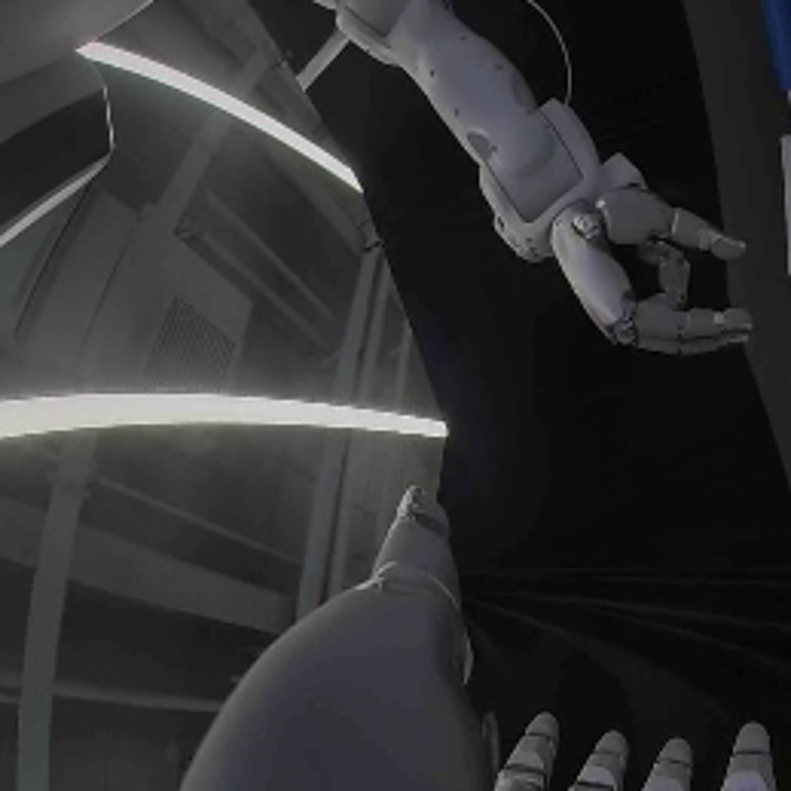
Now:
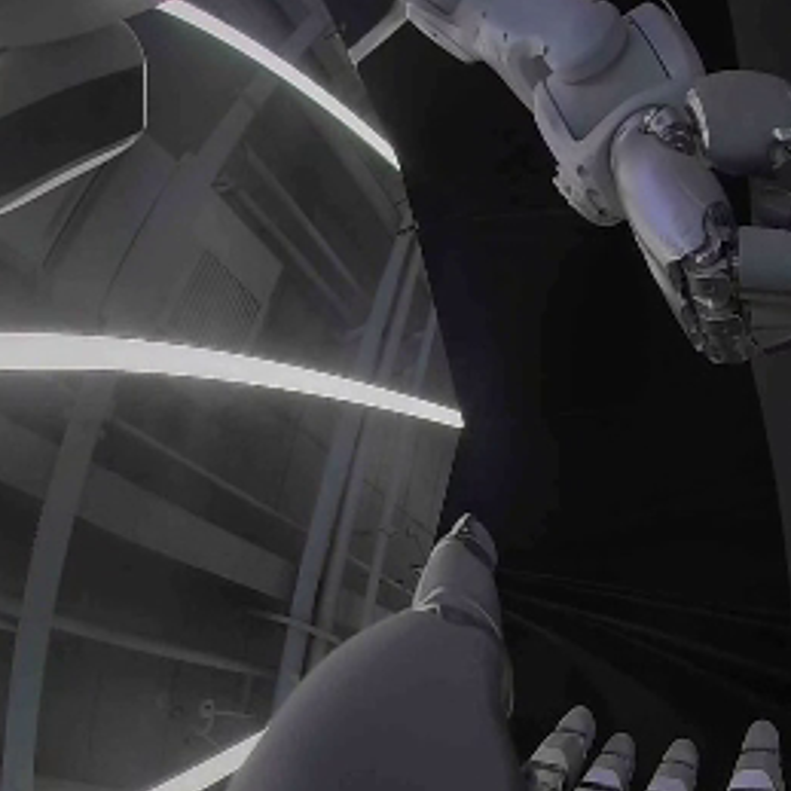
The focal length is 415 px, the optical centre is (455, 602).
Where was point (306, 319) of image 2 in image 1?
[282, 351]
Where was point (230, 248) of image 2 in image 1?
[199, 292]
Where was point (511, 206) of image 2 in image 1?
[474, 205]
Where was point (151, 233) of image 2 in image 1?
[119, 288]
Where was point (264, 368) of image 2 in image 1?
[243, 404]
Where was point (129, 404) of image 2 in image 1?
[112, 460]
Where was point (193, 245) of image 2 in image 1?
[163, 294]
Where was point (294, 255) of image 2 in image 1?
[264, 289]
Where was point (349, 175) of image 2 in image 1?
[310, 203]
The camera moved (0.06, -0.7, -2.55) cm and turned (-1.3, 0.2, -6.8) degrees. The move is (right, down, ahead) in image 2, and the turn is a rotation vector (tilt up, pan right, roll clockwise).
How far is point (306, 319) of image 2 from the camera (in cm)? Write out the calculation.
Match in image 1: (282, 351)
Lens distortion: too large to triangulate
Depth by eye ≈ 249.1 cm
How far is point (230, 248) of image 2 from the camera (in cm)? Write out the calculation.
Match in image 1: (199, 292)
Lens distortion: too large to triangulate
Depth by eye ≈ 206.9 cm
